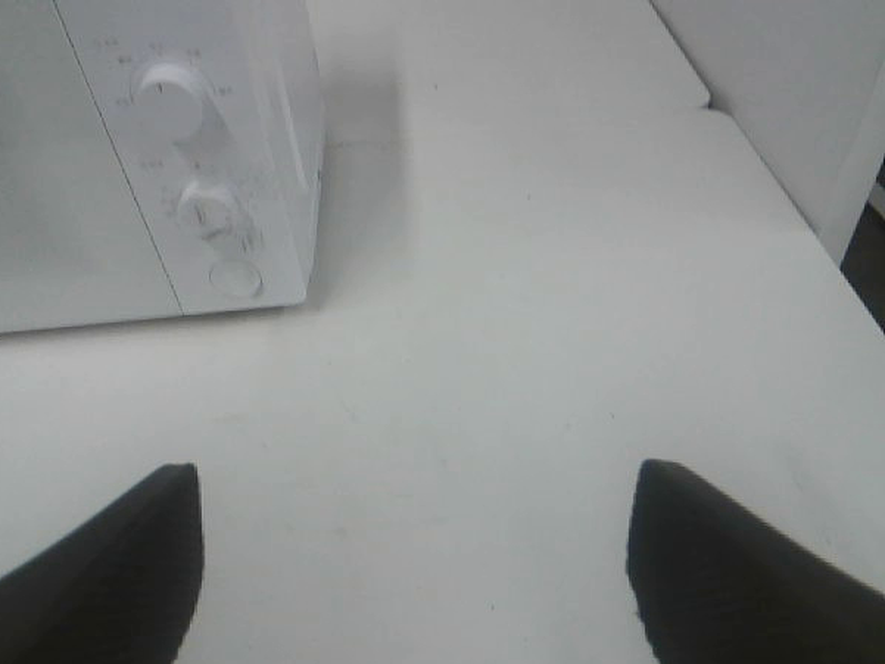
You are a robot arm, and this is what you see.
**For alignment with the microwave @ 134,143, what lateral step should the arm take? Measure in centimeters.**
Left: 16.1 centimeters

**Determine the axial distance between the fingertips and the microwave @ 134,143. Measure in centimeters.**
Approximately 36.0 centimeters

